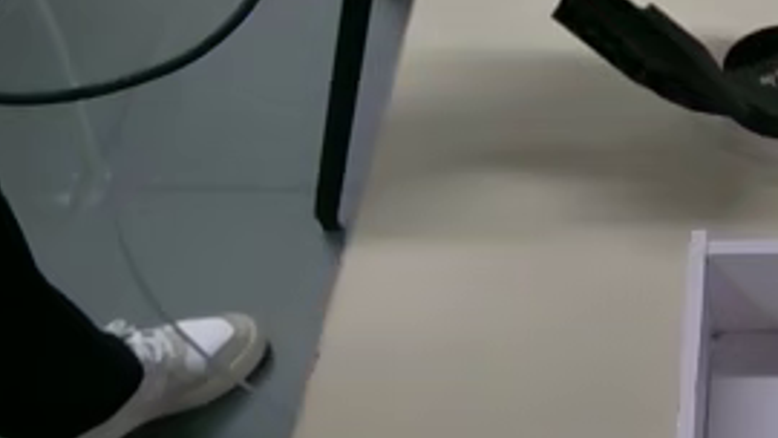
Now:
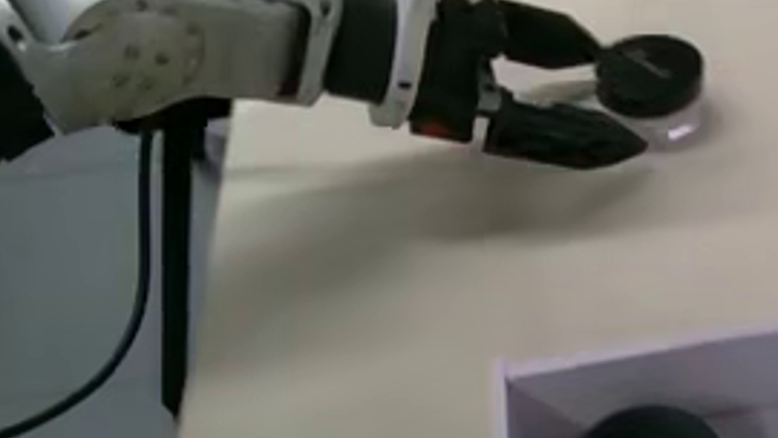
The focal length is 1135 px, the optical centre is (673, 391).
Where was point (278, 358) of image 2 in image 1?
[457, 194]
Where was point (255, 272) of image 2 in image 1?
[444, 97]
